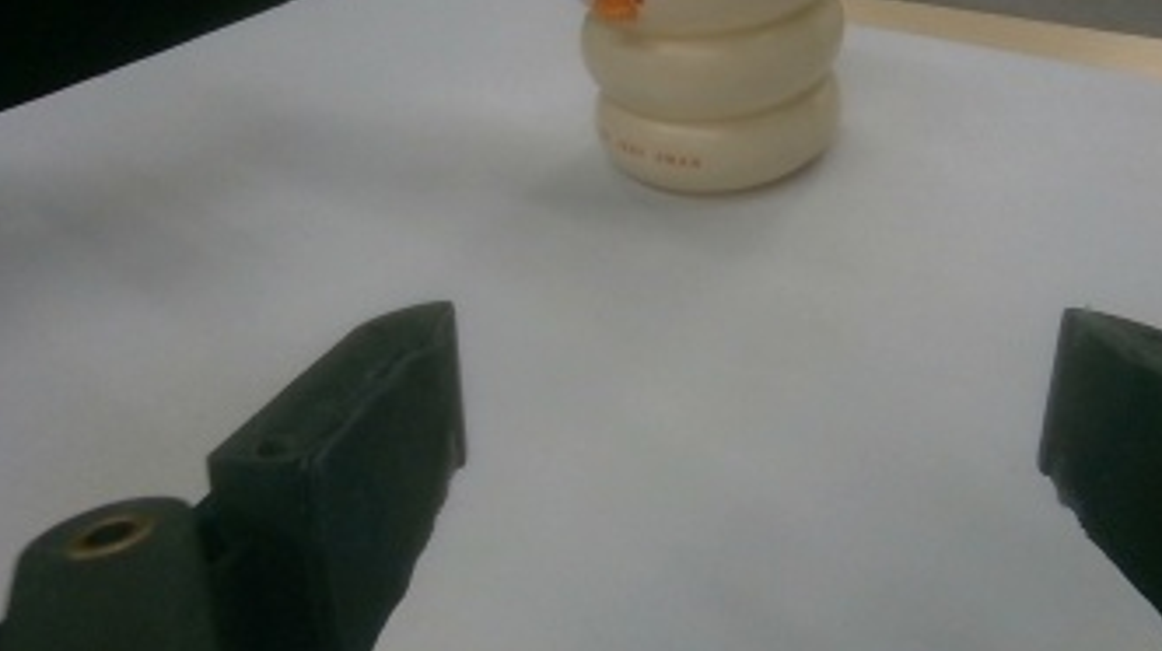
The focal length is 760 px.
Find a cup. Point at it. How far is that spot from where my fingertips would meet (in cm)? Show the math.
Where the fingertips would meet: pixel (741, 348), depth ≈ 11.2 cm
Cup: pixel (712, 40), depth ≈ 26.3 cm
Ahead = object depth - fingertip depth = 26.3 - 11.2 = 15.1 cm
Right of the fingertips ≈ 0.2 cm
Down from the fingertips ≈ -9.6 cm
Total distance = √(ahead² + right² + down²) = √(15.1² + 0.2² + (-9.6)²) = 17.9 cm
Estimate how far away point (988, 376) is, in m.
0.223
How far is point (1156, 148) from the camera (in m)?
0.304
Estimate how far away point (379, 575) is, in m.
0.074
